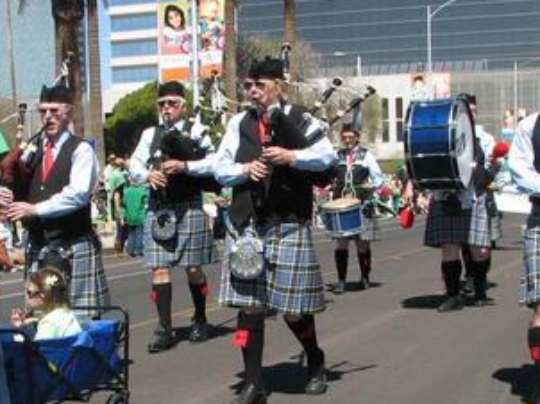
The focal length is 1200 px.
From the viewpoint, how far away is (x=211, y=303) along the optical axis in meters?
13.9

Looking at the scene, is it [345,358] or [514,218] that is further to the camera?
[514,218]

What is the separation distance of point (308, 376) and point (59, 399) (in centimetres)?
242

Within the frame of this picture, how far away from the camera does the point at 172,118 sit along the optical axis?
9.79 metres

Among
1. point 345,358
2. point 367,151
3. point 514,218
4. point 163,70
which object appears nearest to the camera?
point 345,358

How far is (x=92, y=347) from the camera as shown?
20.7 ft

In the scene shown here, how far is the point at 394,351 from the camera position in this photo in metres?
9.88

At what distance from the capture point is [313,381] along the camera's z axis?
801cm

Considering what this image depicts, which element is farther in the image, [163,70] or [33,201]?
[163,70]

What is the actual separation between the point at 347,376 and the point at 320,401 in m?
0.97

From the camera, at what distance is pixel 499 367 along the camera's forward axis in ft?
29.5

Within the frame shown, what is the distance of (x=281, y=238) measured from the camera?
7.63 metres

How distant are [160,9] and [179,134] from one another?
125 feet

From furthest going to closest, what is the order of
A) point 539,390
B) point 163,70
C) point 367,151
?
point 163,70, point 367,151, point 539,390

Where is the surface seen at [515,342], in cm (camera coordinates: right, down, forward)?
(211, 121, 1030)

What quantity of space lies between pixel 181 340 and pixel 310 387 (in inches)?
118

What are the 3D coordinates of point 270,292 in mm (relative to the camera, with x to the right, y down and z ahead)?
(6, 575, 7619)

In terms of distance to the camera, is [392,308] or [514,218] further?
[514,218]

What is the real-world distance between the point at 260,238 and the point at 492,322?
4.65 m

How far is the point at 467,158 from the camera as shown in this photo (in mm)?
11753

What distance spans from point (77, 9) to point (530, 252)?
28.8 meters

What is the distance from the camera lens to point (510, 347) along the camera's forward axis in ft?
32.8

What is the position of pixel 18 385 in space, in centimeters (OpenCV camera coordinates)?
(-125, 91, 590)
